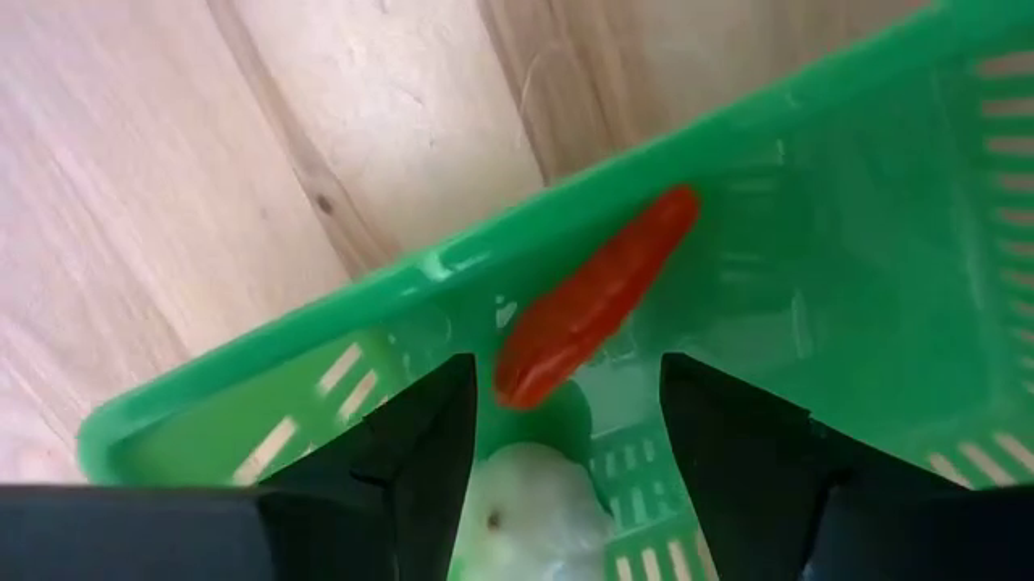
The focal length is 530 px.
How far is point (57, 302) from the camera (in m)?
0.120
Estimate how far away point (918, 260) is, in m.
0.110
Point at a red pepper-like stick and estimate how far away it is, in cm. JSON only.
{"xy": [572, 317], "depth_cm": 10.4}
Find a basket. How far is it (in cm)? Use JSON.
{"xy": [842, 289], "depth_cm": 11.3}
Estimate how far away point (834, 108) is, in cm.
9.9
